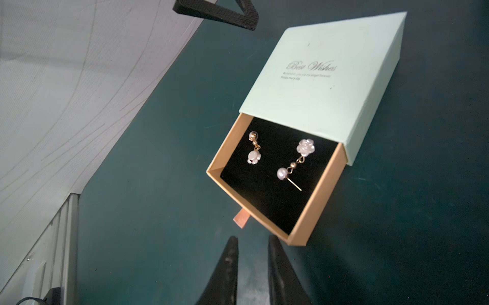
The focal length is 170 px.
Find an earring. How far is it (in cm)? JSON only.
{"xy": [253, 156], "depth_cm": 14.4}
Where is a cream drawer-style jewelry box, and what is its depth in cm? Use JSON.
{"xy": [318, 89], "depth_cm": 11.9}
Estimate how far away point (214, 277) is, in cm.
7.2
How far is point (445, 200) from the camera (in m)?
0.094
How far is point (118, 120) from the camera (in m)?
0.409
